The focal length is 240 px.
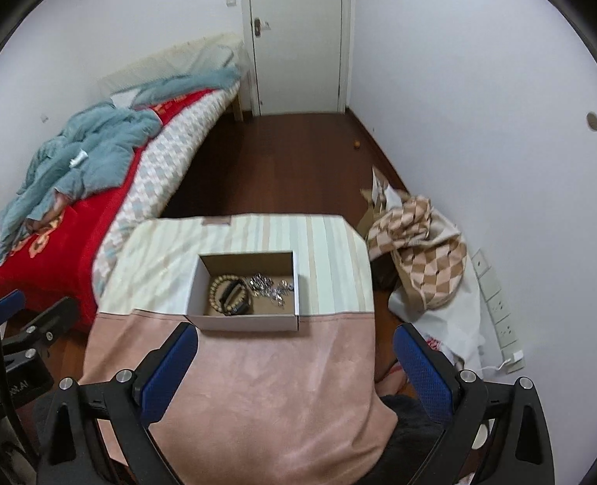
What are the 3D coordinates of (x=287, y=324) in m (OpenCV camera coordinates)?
(-0.017, 0.128, 0.363)

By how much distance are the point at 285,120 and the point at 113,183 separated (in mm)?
1815

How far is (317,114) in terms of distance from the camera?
2.19 meters

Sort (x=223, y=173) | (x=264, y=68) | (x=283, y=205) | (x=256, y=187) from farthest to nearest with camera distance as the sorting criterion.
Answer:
(x=264, y=68), (x=223, y=173), (x=256, y=187), (x=283, y=205)

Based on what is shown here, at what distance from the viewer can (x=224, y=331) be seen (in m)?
0.39

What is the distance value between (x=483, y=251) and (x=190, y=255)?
2.985 ft

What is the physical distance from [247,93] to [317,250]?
2.17m

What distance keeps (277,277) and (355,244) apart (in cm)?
17.9

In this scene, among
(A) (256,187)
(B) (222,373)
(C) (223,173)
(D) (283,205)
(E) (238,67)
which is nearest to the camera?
(B) (222,373)

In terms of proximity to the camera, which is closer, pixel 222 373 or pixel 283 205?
pixel 222 373

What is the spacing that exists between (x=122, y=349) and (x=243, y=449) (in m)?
0.29

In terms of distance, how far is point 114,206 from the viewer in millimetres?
557

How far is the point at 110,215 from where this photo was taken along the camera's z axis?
531 mm

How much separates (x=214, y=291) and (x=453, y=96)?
1068 mm

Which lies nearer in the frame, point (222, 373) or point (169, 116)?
point (222, 373)

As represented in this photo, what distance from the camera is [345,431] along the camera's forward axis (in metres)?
0.28

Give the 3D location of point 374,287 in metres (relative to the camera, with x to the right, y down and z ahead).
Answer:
(0.315, 0.182, 0.943)

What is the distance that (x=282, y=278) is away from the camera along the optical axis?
457 mm

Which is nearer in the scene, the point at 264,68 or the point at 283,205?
the point at 283,205

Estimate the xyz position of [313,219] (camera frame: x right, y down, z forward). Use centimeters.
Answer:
(3.4, -5.4, 55.4)

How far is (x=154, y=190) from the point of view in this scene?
0.66m

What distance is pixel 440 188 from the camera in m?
0.92

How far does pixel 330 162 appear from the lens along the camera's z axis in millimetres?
1557
